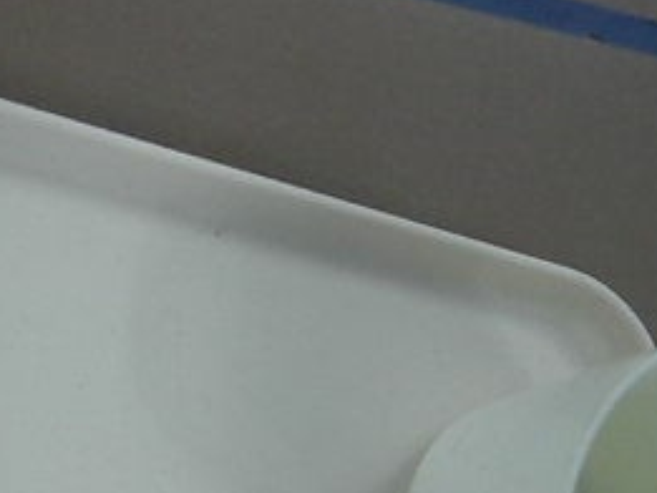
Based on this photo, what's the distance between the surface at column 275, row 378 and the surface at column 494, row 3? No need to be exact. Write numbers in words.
One hundred fifteen millimetres

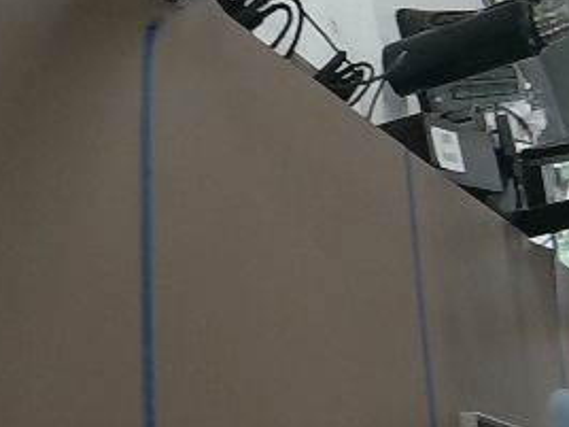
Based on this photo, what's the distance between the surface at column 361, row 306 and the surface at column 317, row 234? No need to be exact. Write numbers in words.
Eighty millimetres

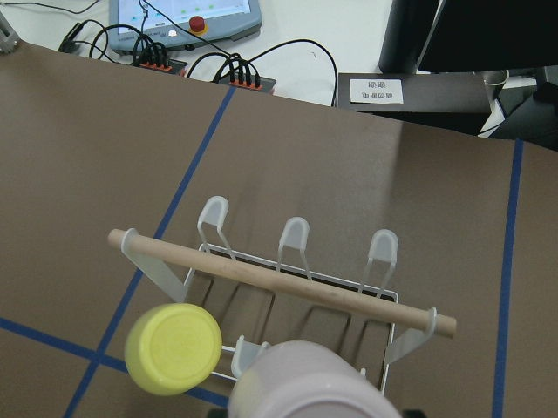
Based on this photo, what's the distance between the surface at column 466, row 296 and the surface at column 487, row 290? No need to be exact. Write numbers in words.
Twenty-six millimetres

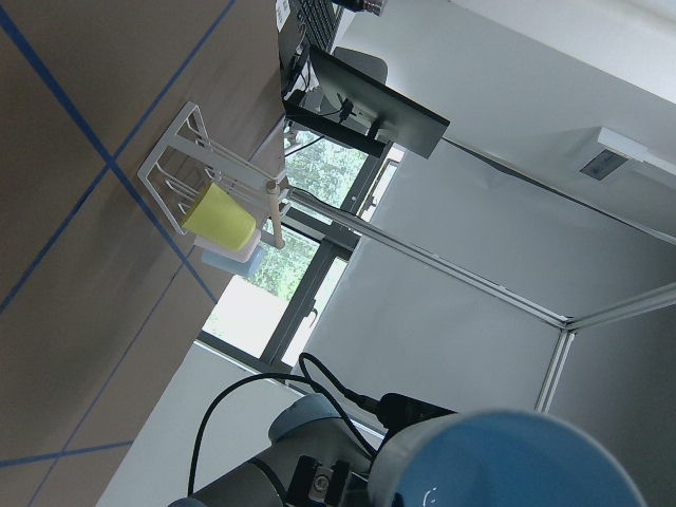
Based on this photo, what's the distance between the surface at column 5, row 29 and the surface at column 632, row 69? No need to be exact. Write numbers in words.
Two thousand three hundred eighty-seven millimetres

